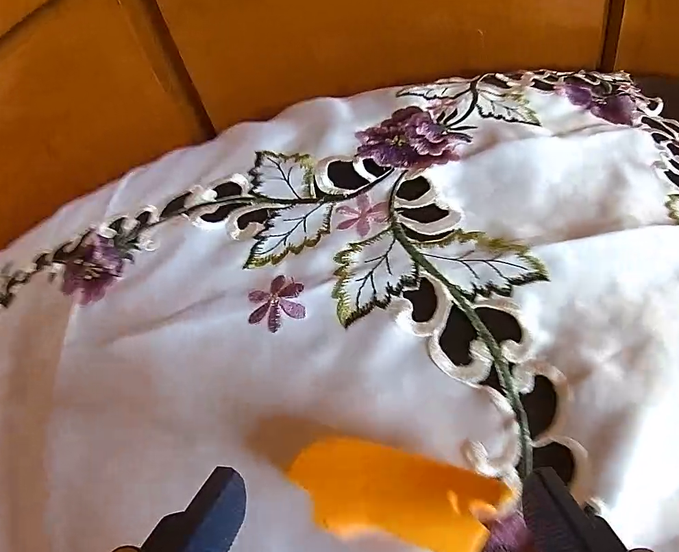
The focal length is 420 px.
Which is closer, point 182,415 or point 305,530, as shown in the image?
point 305,530

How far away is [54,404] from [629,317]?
0.940 ft

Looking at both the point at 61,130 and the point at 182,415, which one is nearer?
the point at 182,415

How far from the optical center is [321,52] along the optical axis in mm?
307

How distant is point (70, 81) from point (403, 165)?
28.0 cm

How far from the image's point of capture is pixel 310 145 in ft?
0.83

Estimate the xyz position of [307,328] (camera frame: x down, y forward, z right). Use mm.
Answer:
(22, 180, -14)

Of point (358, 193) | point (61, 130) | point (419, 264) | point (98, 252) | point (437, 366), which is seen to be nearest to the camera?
point (437, 366)

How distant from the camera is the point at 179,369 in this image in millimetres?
180

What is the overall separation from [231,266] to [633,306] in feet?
0.63

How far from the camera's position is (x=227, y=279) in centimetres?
20.6

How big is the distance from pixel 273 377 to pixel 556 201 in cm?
16.2

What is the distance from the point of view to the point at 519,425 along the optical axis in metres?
0.14

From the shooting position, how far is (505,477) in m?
0.13

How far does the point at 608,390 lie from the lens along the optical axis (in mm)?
132

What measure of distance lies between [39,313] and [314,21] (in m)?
0.28

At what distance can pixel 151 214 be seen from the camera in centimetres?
25.4

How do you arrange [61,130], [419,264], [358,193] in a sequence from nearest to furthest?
[419,264] < [358,193] < [61,130]

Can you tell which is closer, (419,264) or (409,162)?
(419,264)

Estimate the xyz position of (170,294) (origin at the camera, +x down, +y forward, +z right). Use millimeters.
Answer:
(7, 209, -89)

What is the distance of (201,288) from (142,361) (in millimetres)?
47

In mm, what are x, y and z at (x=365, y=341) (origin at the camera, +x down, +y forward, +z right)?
(27, 170, 11)

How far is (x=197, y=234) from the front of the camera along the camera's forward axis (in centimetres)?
23.0
